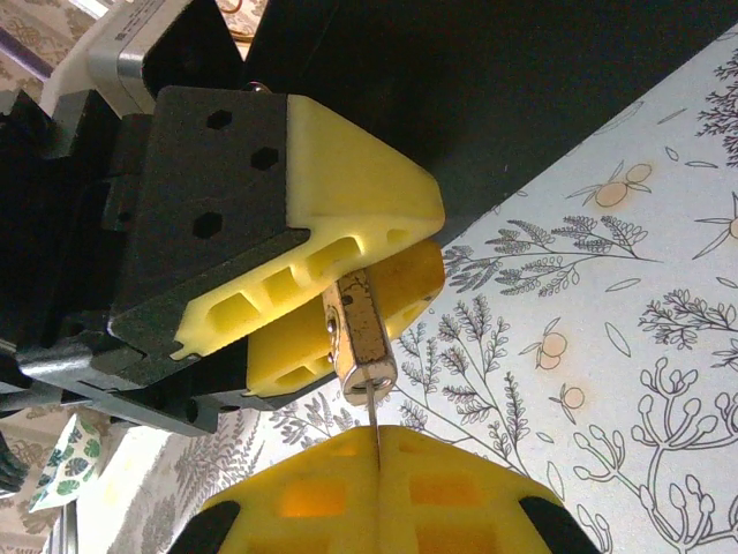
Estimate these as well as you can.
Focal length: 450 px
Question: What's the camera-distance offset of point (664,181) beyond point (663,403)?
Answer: 2.9 centimetres.

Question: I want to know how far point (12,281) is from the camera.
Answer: 8.7 centimetres.

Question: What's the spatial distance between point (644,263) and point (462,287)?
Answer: 7.8 centimetres.

